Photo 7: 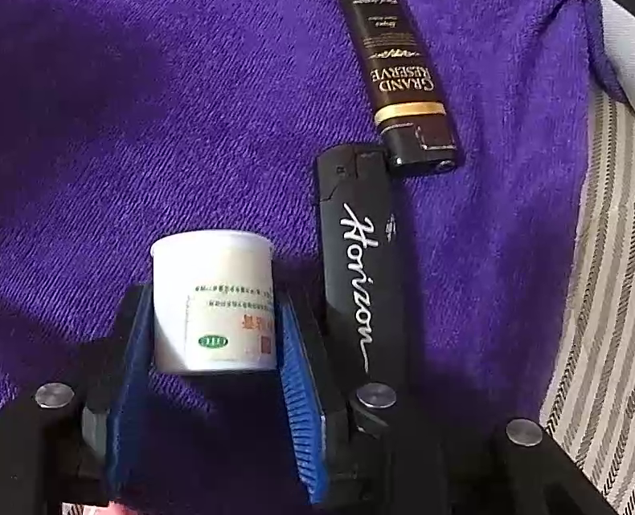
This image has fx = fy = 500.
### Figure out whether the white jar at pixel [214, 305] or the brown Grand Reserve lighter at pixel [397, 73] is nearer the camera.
white jar

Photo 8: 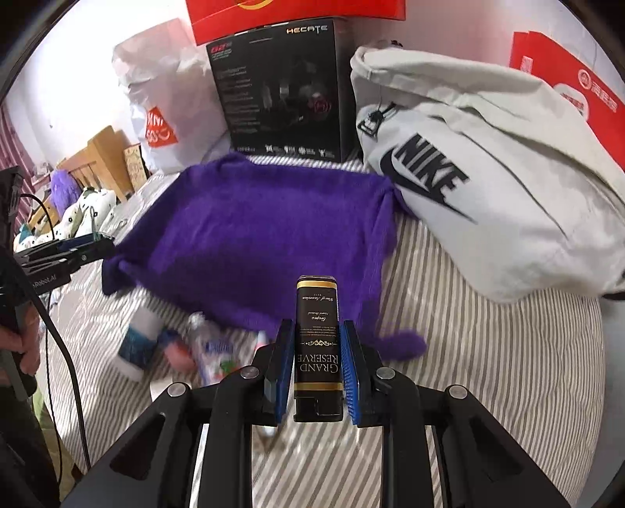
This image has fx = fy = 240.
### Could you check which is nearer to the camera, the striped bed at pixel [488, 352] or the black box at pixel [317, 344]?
black box

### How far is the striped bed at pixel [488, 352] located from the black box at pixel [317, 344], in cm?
17.9

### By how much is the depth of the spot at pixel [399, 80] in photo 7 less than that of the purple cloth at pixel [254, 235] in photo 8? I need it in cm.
13.2

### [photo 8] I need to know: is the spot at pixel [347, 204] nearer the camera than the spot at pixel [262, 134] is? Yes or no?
Yes.

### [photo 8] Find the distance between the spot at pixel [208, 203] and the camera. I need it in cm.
32.7

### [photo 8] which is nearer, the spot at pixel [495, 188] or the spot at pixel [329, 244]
spot at pixel [495, 188]

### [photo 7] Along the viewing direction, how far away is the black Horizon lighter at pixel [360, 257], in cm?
12.7

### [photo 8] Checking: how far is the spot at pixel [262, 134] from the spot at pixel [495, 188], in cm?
35.7

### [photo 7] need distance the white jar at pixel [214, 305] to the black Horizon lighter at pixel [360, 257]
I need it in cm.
4.1

